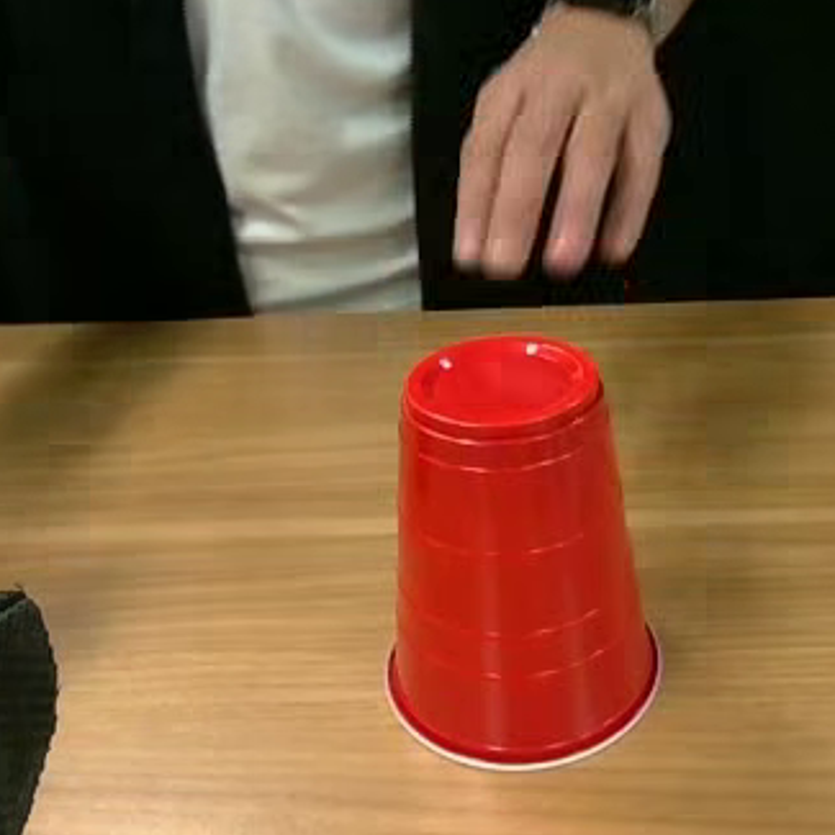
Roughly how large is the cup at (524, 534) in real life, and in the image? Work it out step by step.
Real span: about 13.5 cm
Opposite edges: (524, 337), (524, 766)
Span in pixels = 766 - 337 = 429 px
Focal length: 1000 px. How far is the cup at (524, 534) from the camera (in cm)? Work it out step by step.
Depth = focal length * real span / span in pixels = 1000 * 13.5 / 429 = 31.5 cm
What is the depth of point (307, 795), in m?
0.31
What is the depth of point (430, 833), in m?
0.29
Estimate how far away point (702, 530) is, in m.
0.42
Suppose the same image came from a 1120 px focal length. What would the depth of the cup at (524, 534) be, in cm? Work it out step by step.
Depth = focal length * real span / span in pixels = 1120 * 13.5 / 429 = 35.2 cm
